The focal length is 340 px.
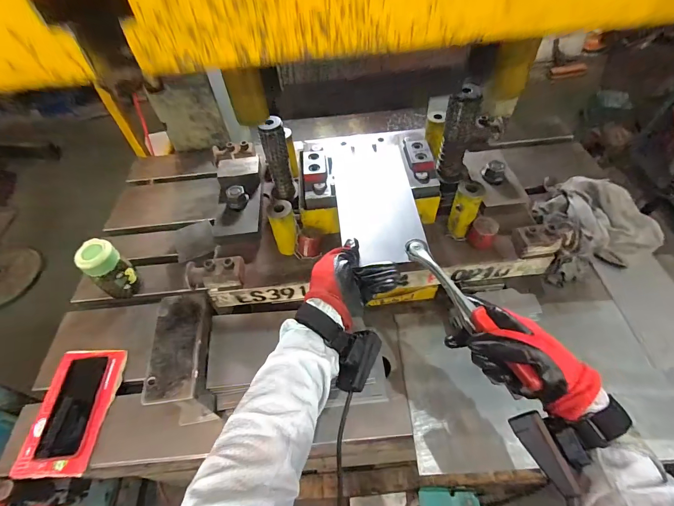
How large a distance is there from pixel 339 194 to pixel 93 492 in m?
1.308

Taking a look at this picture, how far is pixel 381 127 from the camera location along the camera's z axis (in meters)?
1.421

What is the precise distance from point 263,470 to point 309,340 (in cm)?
12.4

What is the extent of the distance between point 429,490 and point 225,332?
921 millimetres

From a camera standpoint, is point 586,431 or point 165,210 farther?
point 165,210

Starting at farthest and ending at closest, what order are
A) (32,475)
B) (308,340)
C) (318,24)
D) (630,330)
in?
1. (630,330)
2. (32,475)
3. (308,340)
4. (318,24)

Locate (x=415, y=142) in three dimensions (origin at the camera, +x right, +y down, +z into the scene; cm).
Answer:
(13.9, -19.5, 60.6)

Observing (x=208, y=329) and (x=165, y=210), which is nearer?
(x=208, y=329)

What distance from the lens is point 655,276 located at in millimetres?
661

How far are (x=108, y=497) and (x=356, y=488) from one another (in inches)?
32.96

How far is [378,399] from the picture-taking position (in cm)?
55.8

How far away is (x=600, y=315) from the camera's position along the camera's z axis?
645 millimetres

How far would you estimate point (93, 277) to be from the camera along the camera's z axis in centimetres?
68.6

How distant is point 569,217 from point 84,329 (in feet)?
3.558

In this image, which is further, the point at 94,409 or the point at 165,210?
the point at 165,210

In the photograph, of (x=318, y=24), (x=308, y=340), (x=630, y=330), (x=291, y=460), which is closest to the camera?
(x=318, y=24)

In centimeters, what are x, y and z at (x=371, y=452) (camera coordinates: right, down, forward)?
(11.7, 67.5, 116.3)

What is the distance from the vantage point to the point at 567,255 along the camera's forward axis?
69.4cm

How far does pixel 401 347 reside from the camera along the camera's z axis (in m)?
0.622

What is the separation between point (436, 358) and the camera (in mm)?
600

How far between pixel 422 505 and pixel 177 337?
3.183 feet

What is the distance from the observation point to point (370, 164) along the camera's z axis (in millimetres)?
603

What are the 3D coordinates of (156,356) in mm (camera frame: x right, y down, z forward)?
(-263, 150, 499)
